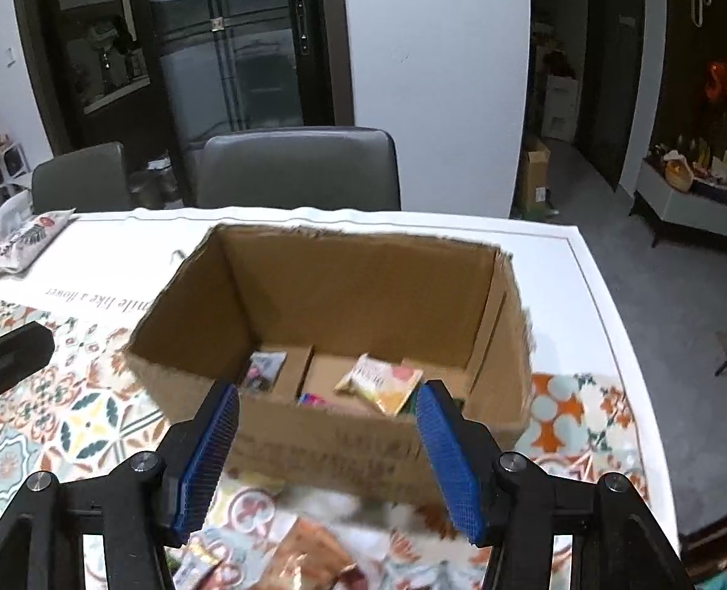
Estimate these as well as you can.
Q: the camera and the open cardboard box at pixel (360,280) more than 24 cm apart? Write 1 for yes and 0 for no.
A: 1
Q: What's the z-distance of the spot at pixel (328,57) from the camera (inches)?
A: about 42.1 in
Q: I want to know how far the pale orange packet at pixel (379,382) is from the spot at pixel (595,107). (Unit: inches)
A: about 126.1 in
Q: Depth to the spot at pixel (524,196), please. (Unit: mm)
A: about 1339 mm
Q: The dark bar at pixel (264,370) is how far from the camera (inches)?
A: about 13.5 in
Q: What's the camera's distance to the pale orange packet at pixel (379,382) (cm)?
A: about 32.6 cm
